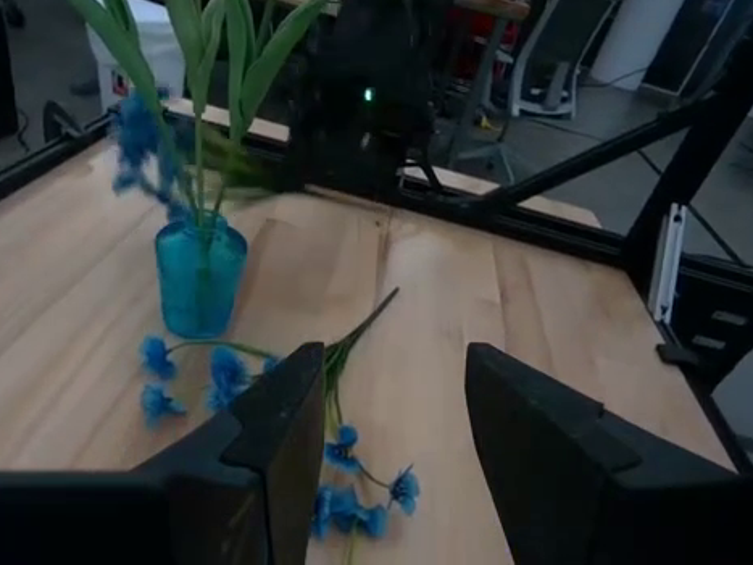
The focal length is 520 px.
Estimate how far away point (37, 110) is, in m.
2.437
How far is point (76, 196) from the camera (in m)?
0.557
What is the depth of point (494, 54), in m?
2.528
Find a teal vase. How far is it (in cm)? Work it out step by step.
Location: (200, 251)
Edges: (159, 280), (241, 274)
Span in the image = √((241 - 159)² + (280 - 274)²) = 82 px
True span ≈ 6.2 cm
Depth = focal length × true span / span in the image = 520 × 6.2 / 82 = 39.3 cm
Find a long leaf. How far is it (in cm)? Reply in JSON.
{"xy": [262, 73], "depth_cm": 29.5}
